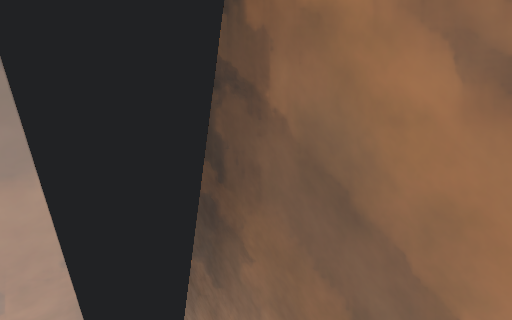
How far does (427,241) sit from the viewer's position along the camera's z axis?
55.1 centimetres

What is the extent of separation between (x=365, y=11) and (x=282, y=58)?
0.569ft

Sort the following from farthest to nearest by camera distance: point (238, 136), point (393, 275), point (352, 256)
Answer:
1. point (238, 136)
2. point (352, 256)
3. point (393, 275)

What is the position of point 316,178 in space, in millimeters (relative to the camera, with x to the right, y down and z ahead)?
(89, 27, 694)

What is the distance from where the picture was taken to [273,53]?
67.0cm

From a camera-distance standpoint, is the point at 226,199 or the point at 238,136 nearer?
the point at 238,136

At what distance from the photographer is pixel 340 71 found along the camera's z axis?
1.867 ft

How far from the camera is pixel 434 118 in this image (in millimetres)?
479

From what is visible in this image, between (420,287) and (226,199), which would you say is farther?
(226,199)

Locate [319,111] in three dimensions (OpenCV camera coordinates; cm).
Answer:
(8.5, -6.5, 63.1)

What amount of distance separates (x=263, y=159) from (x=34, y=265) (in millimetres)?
398

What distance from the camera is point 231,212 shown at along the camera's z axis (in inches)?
39.62

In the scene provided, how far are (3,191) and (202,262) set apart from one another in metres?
0.924

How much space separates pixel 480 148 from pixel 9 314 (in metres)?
0.563

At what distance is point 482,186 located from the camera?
18.17 inches

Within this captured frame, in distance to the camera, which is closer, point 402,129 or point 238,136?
point 402,129

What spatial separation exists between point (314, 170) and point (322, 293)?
242 millimetres

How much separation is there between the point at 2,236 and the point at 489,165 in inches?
18.67

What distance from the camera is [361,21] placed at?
1.683ft

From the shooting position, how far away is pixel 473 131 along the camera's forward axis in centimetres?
44.7

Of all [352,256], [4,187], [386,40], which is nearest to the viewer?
[4,187]

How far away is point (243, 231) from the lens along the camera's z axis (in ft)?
3.248

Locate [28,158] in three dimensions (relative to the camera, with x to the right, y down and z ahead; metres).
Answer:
(-0.197, -0.001, 0.409)
